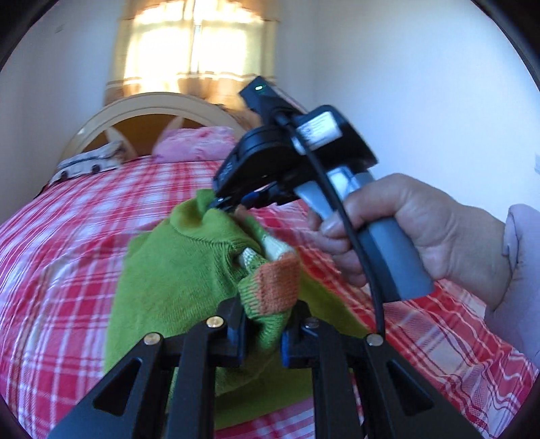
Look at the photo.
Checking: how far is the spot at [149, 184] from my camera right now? ~68.6 centimetres
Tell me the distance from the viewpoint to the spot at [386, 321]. ~20.1 centimetres
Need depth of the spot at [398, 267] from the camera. ~10.8 centimetres
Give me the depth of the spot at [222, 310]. ~8.6 centimetres
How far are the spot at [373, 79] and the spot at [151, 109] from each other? ~169.0 centimetres
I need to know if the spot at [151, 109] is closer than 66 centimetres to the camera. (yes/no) no
